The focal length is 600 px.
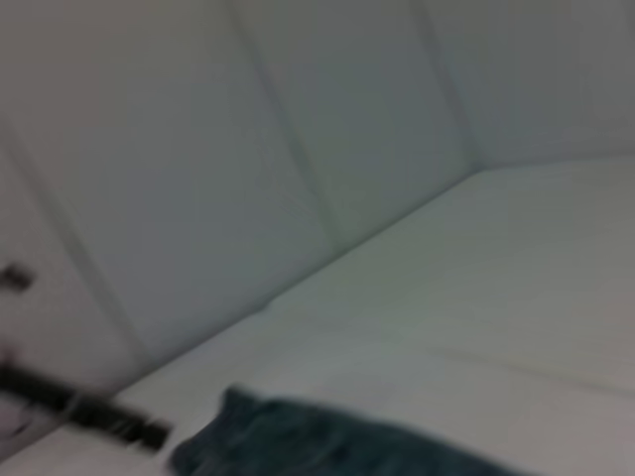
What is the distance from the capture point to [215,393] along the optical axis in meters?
0.728

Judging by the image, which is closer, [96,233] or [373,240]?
[96,233]

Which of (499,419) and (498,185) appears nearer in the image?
(499,419)

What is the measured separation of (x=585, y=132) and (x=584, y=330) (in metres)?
0.511

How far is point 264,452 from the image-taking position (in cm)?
52.7

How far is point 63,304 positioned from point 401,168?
59.5cm

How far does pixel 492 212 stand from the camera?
957 millimetres

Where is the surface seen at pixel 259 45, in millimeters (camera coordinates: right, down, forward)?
(-97, -293, 910)

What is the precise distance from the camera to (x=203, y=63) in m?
0.868

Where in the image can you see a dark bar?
(89, 412)

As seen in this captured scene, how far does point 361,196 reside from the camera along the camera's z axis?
1032 mm

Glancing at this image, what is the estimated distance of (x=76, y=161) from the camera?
78.6cm

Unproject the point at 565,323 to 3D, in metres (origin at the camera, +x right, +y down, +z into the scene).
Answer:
(0.227, 0.080, 0.571)

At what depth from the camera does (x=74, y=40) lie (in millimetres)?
780

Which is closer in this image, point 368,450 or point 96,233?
point 368,450

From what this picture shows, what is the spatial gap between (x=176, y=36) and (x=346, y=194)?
0.364 metres

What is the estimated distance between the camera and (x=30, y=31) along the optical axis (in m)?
0.754

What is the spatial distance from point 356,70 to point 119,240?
1.557 feet
